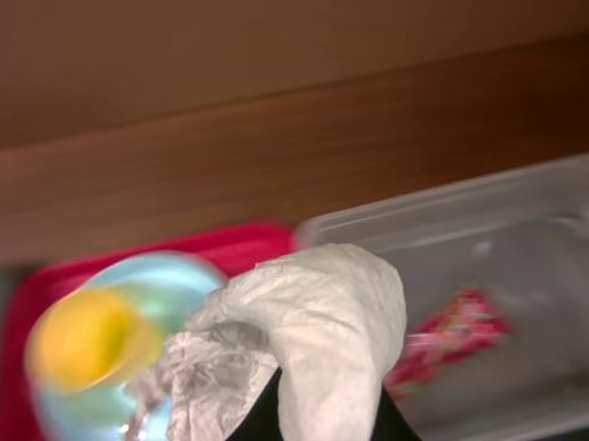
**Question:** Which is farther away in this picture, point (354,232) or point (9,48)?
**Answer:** Point (9,48)

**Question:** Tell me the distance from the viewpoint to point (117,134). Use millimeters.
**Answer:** About 497mm

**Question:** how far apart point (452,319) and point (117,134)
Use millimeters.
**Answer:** About 431mm

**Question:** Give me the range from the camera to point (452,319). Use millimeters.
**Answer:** About 349mm

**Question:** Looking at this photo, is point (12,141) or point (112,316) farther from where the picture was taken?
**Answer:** Point (12,141)

